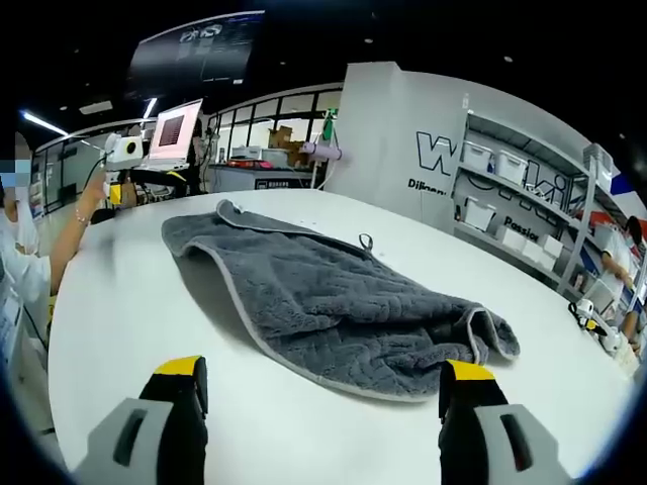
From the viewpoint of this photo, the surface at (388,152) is 2.34 metres away.
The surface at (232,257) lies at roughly 0.20 metres from the camera.
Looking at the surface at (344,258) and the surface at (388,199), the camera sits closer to the surface at (344,258).
